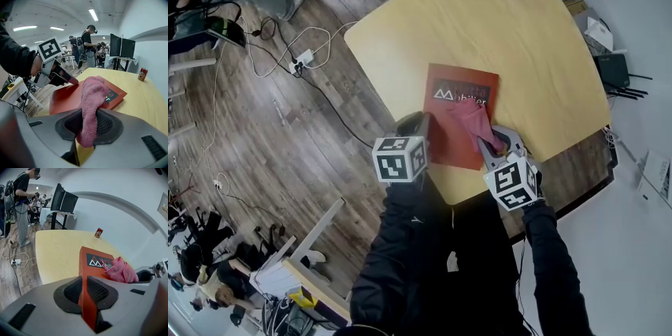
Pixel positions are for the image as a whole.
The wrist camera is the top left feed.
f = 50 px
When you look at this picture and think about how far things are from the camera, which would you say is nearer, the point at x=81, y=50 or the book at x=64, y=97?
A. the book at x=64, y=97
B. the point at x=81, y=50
A. the book at x=64, y=97
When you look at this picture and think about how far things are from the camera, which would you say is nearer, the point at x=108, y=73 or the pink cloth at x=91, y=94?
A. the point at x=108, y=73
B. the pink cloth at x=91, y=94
B. the pink cloth at x=91, y=94
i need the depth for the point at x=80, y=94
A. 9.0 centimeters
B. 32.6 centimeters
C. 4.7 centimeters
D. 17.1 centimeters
D. 17.1 centimeters
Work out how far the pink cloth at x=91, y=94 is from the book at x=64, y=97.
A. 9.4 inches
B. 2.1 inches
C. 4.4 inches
C. 4.4 inches
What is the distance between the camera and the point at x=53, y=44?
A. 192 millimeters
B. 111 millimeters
B. 111 millimeters
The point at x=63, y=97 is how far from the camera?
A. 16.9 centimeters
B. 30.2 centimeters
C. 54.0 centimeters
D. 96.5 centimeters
A. 16.9 centimeters
